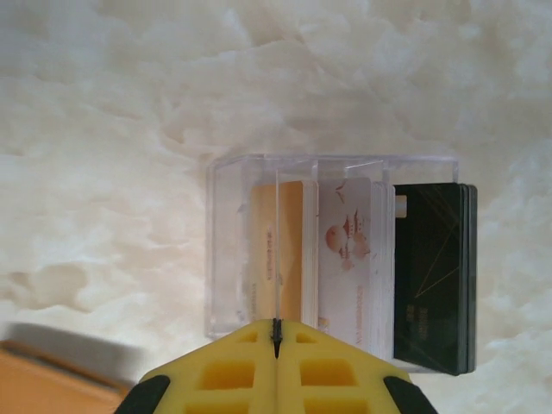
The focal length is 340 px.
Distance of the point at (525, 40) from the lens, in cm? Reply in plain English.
Seen from the camera, the point at (525, 40) lies at a depth of 24.0 centimeters.

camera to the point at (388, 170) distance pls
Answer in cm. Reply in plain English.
The point at (388, 170) sits 22.2 centimeters from the camera.

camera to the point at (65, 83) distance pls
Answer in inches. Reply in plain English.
The point at (65, 83) is at a depth of 7.4 inches.

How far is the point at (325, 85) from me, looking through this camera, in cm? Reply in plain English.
Looking through the camera, the point at (325, 85) is about 21.5 centimeters away.

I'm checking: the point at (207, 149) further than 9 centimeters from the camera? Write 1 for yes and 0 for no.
1

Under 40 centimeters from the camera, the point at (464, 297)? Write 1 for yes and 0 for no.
1

